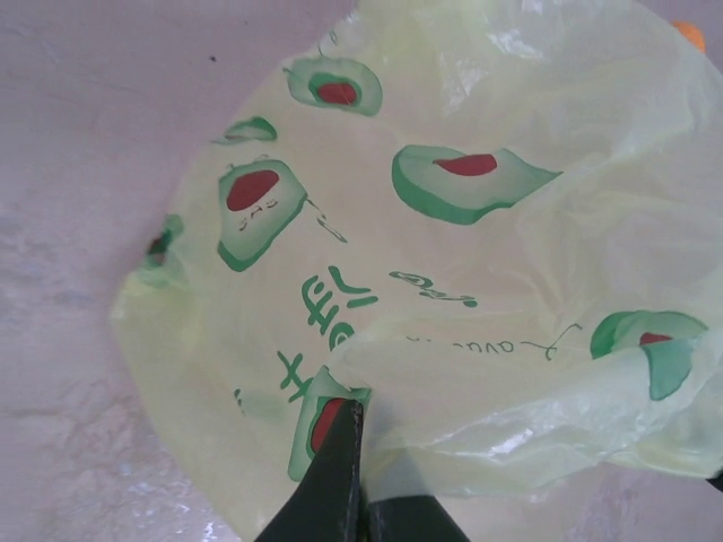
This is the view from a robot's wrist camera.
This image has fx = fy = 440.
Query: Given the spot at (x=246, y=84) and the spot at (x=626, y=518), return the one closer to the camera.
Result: spot at (x=246, y=84)
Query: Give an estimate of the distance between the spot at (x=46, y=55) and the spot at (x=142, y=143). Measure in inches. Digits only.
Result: 2.8
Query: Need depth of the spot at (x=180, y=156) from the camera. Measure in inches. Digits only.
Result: 11.2
